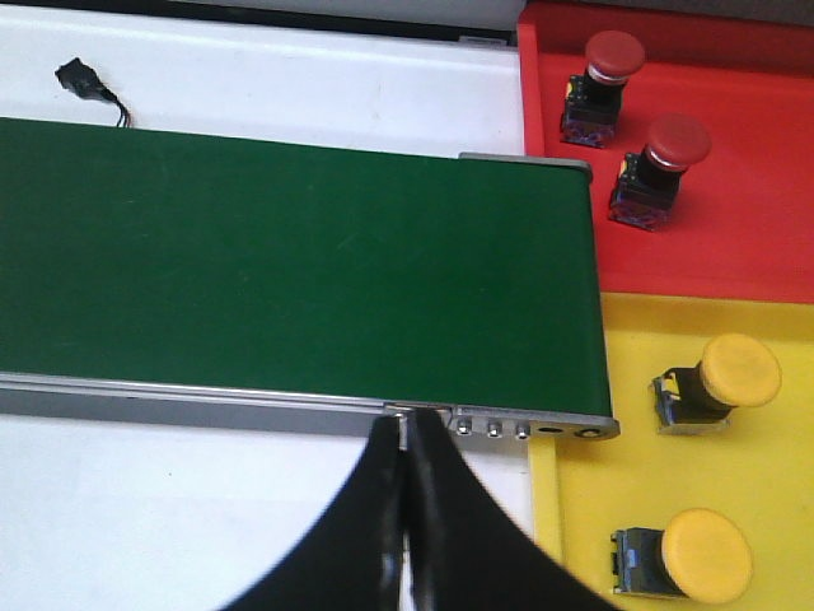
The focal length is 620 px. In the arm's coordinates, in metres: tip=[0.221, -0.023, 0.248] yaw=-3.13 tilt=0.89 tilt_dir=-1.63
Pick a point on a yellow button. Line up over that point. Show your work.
Yellow button: pixel (705, 550)
Where the gripper would land: (380, 587)
Error right in the picture ≈ 0.133 m
Error up in the picture ≈ 0.006 m
Picture right, in the arm's axes = (cos(yaw), sin(yaw)) = (cos(-3.13), sin(-3.13)) = (-1.000, -0.012)
Picture up, in the arm's axes = (-sin(yaw), cos(yaw)) = (0.012, -1.000)
Move = error right × picture right + error up × picture up = 0.133 × (-1.000, -0.012) + 0.006 × (0.012, -1.000) = (-0.133, -0.008) m
Goal = tip + move = (0.221, -0.023) + (-0.133, -0.008) = (0.088, -0.031) m
Length of the move = √((-0.133)² + (-0.008)²) = 0.133 m
Lined up before moving (within 0.02 m)? 0.133 ≥ 0.02, so no
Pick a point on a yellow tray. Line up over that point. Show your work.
Yellow tray: pixel (751, 471)
Where the gripper would land: (380, 587)
Error right in the picture ≈ 0.210 m
Error up in the picture ≈ 0.058 m
Picture right, in the arm's axes = (cos(yaw), sin(yaw)) = (cos(-3.13), sin(-3.13)) = (-1.000, -0.012)
Picture up, in the arm's axes = (-sin(yaw), cos(yaw)) = (0.012, -1.000)
Move = error right × picture right + error up × picture up = 0.210 × (-1.000, -0.012) + 0.058 × (0.012, -1.000) = (-0.209, -0.061) m
Goal = tip + move = (0.221, -0.023) + (-0.209, -0.061) = (0.012, -0.084) m
Length of the move = √((-0.209)² + (-0.061)²) = 0.218 m
Lined up before moving (within 0.02 m)? 0.218 ≥ 0.02, so no
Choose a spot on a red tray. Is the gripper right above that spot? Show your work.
Red tray: pixel (735, 241)
Where the gripper would land: (380, 587)
Error right in the picture ≈ 0.240 m
Error up in the picture ≈ 0.212 m
Picture right, in the arm's axes = (cos(yaw), sin(yaw)) = (cos(-3.13), sin(-3.13)) = (-1.000, -0.012)
Picture up, in the arm's axes = (-sin(yaw), cos(yaw)) = (0.012, -1.000)
Move = error right × picture right + error up × picture up = 0.240 × (-1.000, -0.012) + 0.212 × (0.012, -1.000) = (-0.237, -0.215) m
Goal = tip + move = (0.221, -0.023) + (-0.237, -0.215) = (-0.016, -0.238) m
Length of the move = √((-0.237)² + (-0.215)²) = 0.320 m
Lined up (within 0.02 m)? 0.320 ≥ 0.02, so no
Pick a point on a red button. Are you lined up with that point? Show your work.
Red button: pixel (614, 51)
Where the gripper would land: (380, 587)
Error right in the picture ≈ 0.145 m
Error up in the picture ≈ 0.301 m
Picture right, in the arm's axes = (cos(yaw), sin(yaw)) = (cos(-3.13), sin(-3.13)) = (-1.000, -0.012)
Picture up, in the arm's axes = (-sin(yaw), cos(yaw)) = (0.012, -1.000)
Move = error right × picture right + error up × picture up = 0.145 × (-1.000, -0.012) + 0.301 × (0.012, -1.000) = (-0.141, -0.303) m
Goal = tip + move = (0.221, -0.023) + (-0.141, -0.303) = (0.080, -0.326) m
Length of the move = √((-0.141)² + (-0.303)²) = 0.334 m
Lined up (within 0.02 m)? 0.334 ≥ 0.02, so no
